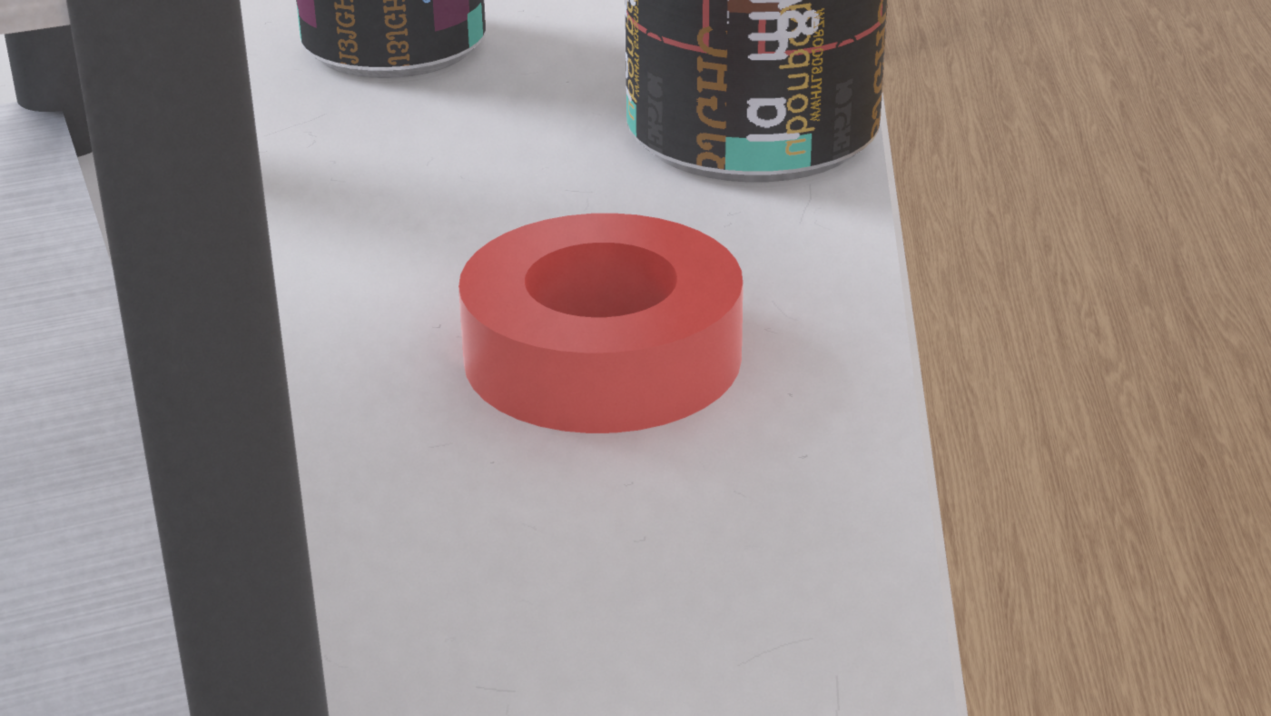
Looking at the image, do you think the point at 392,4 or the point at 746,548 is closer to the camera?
the point at 746,548

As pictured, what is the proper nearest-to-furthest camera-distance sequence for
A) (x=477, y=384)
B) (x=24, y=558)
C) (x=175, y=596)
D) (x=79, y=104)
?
1. (x=175, y=596)
2. (x=24, y=558)
3. (x=477, y=384)
4. (x=79, y=104)

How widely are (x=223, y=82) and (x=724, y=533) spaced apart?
16.0 centimetres

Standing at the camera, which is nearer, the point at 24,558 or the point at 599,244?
the point at 24,558

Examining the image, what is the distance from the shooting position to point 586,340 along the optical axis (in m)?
0.390

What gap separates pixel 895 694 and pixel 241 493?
0.400 feet

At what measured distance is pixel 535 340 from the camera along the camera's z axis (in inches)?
15.34

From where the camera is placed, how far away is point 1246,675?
146.2 cm

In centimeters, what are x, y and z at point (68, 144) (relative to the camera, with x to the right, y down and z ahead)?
(-13.9, -5.2, 48.2)

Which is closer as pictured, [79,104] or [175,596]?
[175,596]

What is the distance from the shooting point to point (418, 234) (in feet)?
1.537

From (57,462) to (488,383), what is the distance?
87 mm

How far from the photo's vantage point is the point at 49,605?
329 mm

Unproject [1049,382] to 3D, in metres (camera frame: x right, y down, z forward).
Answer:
(0.382, 0.023, 1.810)

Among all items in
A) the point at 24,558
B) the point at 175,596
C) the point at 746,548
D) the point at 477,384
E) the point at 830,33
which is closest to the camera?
the point at 175,596

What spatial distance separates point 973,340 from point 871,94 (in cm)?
141.1

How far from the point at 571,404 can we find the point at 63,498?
0.099 metres

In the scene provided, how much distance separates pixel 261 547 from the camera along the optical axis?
0.270 metres

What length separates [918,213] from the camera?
209.8cm

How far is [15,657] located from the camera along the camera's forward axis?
1.043 ft

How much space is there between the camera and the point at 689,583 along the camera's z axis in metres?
0.354

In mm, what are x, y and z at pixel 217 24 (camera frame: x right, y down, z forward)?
(-50, -39, 233)

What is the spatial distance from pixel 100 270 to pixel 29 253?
0.019 meters
